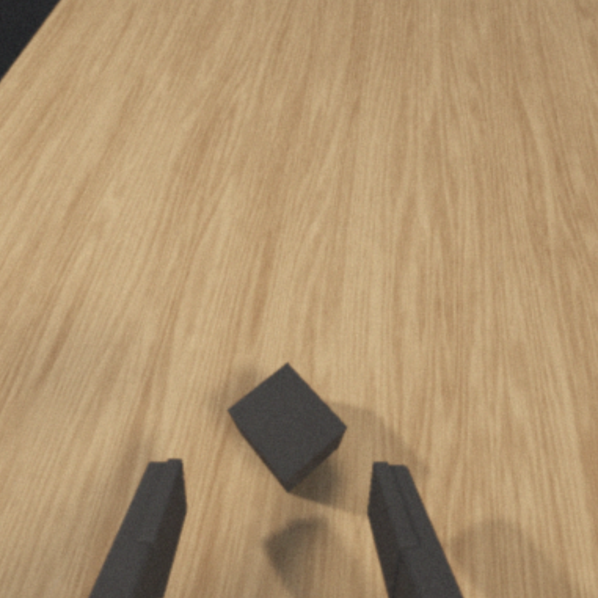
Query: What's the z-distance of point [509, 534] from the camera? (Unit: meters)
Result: around 0.166 m
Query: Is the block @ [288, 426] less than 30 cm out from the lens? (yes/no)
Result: yes
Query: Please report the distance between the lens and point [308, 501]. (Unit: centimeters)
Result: around 17.1 cm
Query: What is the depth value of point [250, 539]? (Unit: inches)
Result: around 6.4 in
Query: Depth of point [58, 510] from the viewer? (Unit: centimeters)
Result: around 16.7 cm
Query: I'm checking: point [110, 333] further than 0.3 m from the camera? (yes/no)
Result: no
